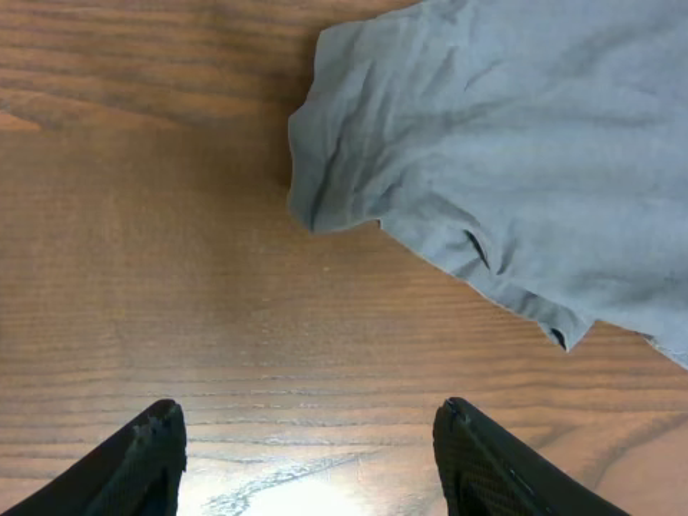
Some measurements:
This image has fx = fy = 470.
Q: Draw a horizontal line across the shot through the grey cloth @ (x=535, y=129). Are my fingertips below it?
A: yes
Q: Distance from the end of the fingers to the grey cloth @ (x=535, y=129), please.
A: 9.6 in
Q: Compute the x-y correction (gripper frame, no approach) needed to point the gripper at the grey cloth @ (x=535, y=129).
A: 5.1 in right / 0.8 in up
